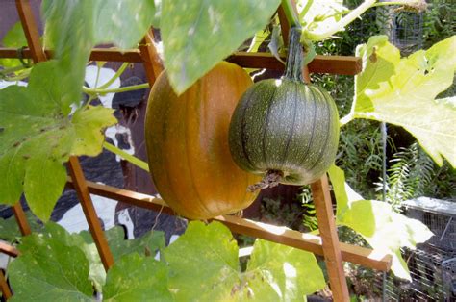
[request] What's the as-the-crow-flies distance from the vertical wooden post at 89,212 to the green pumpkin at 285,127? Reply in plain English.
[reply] The distance is about 55.5 centimeters.
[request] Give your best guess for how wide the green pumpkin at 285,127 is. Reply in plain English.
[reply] Roughly 14.1 centimeters.
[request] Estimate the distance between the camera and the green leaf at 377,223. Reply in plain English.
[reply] I'd say 115.2 centimeters.
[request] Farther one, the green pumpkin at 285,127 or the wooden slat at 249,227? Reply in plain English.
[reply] The wooden slat is farther.
